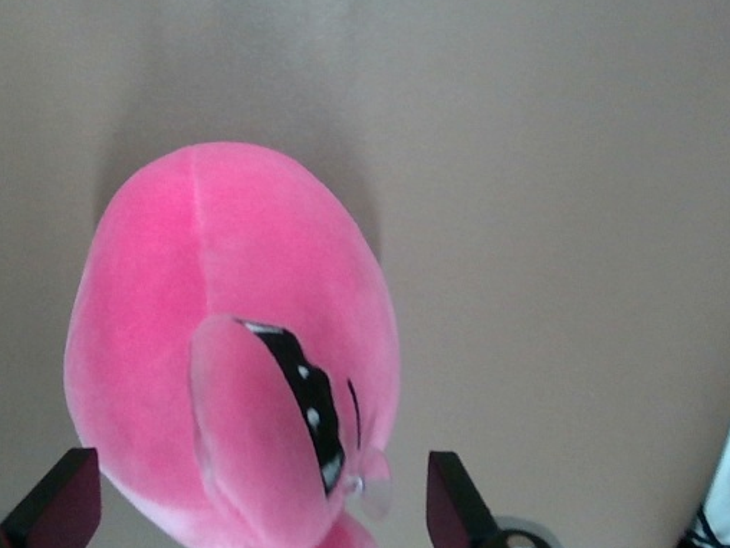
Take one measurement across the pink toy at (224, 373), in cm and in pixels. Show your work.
Physical size ≈ 13.0 cm
Edges: (67, 352), (397, 398)
Size in pixels = √((397 - 67)² + (398 - 352)²) = 333 px
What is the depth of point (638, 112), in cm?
30.1
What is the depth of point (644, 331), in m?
0.344
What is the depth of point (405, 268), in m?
0.320
